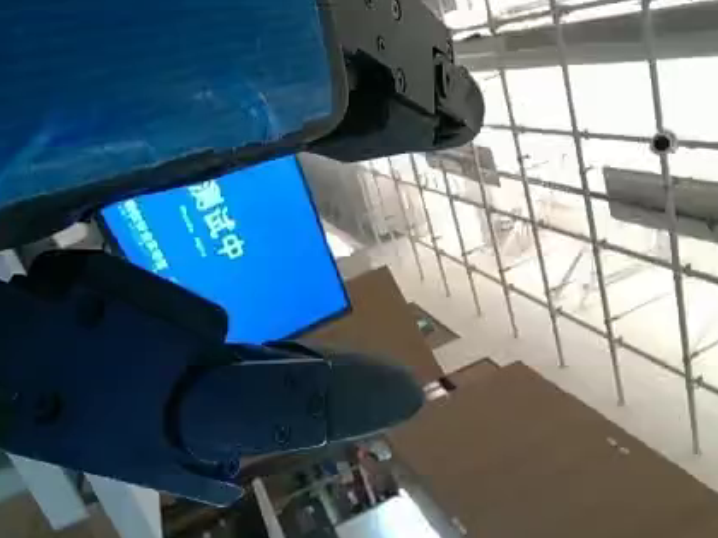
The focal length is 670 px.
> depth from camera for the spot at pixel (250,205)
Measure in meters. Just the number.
1.09
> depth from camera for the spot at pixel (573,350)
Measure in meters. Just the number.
3.74
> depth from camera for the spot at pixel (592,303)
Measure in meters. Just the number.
3.56
